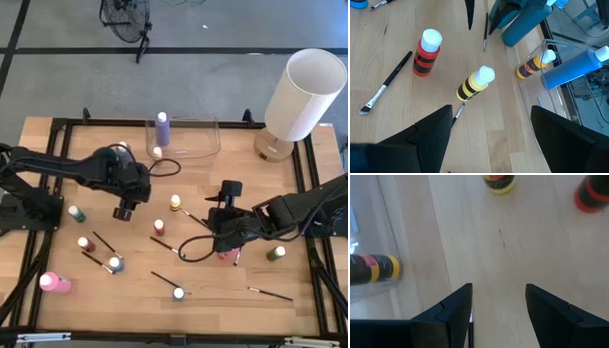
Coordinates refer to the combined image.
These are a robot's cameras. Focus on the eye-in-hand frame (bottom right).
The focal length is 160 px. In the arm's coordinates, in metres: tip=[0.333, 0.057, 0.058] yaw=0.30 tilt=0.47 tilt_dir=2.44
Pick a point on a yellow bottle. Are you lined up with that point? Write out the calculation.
Yellow bottle: at (365, 268)
Spot straight below the gripper: (509, 282)
Offset right in the image ≈ -0.143 m
Offset up in the image ≈ 0.015 m
Image right, in the arm's axes = (cos(yaw), sin(yaw)) = (cos(0.30), sin(0.30)) = (0.955, 0.296)
Image up, in the arm's axes = (-sin(yaw), cos(yaw)) = (-0.296, 0.955)
Move = offset right · image right + offset up · image up = -0.143 · (0.955, 0.296) + 0.015 · (-0.296, 0.955) = (-0.141, -0.028) m
New position = tip + move = (0.333, 0.057) + (-0.141, -0.028) = (0.192, 0.029) m
Length of the move = √((-0.141)² + (-0.028)²) = 0.144 m
Lined up (within 0.02 m)? 0.144 ≥ 0.02, so no
